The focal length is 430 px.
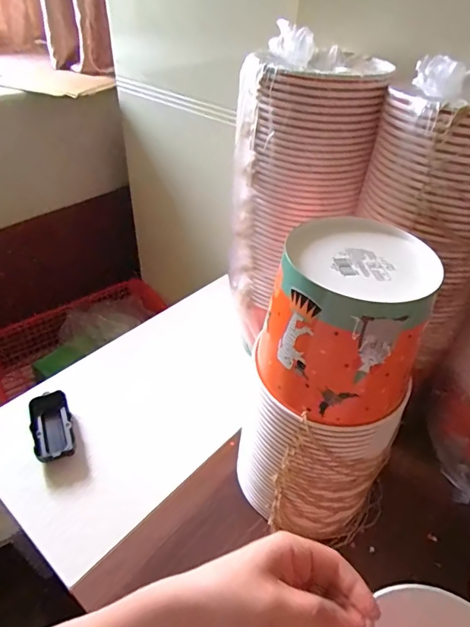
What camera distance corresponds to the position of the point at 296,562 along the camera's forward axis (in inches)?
11.41

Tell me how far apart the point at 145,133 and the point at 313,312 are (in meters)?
1.035

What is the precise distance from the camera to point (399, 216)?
1.504ft

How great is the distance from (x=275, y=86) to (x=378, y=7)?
334mm

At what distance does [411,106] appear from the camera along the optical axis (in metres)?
0.410

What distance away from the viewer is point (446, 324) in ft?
1.679

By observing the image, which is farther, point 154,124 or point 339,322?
point 154,124

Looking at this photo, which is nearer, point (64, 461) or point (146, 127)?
point (64, 461)

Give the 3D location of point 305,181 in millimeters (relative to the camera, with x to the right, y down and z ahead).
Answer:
(85, -159, 521)

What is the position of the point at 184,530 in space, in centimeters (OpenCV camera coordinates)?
(-6.1, 26.6, 52.6)

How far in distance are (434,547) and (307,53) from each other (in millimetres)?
604

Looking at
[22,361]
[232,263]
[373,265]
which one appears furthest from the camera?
[22,361]

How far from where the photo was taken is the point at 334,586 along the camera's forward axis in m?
0.292

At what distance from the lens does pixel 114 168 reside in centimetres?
136.5

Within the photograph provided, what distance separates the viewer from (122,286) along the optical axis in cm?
125.2

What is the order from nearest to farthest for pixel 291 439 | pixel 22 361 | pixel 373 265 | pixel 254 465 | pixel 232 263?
pixel 373 265, pixel 291 439, pixel 254 465, pixel 232 263, pixel 22 361

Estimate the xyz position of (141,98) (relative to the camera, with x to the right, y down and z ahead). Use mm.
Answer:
(-244, -561, 1123)

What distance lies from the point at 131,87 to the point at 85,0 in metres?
0.268

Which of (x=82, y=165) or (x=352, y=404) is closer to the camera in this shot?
(x=352, y=404)

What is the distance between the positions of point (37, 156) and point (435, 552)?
116.2 centimetres

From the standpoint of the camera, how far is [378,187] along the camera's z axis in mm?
480

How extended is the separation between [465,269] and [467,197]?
83 mm

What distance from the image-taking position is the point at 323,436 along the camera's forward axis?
1.290 feet
